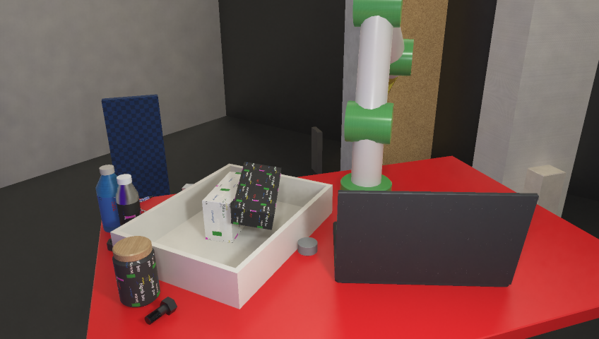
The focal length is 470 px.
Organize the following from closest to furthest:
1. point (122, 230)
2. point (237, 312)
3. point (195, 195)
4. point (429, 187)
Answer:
point (237, 312) < point (122, 230) < point (195, 195) < point (429, 187)

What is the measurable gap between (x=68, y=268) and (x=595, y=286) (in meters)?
2.386

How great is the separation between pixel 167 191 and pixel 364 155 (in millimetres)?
1867

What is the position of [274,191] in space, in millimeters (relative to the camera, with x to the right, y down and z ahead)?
(-54, 48, 1002)

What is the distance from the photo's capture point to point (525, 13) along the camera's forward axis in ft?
7.623

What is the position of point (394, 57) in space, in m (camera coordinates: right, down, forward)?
(0.262, -0.308, 1.284)

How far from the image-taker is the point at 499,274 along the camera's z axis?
33.45 inches

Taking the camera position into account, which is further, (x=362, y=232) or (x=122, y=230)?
(x=122, y=230)

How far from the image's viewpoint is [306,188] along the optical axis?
3.731ft

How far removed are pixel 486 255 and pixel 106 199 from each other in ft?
2.581

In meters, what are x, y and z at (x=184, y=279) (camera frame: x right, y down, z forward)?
(-0.213, 0.202, 0.858)

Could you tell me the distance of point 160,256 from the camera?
0.866 meters

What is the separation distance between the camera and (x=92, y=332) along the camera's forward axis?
76.5 cm

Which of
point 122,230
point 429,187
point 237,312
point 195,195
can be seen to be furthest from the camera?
point 429,187

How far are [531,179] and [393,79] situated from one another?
5.245ft

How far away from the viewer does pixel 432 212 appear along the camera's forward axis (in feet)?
2.571

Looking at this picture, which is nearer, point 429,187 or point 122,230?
point 122,230

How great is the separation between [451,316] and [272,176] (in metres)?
0.466

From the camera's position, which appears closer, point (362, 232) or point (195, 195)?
point (362, 232)

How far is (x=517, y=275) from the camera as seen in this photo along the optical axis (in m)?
0.900

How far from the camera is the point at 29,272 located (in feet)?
7.908

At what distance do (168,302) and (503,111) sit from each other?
2.282 m

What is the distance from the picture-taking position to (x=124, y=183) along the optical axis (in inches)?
39.20
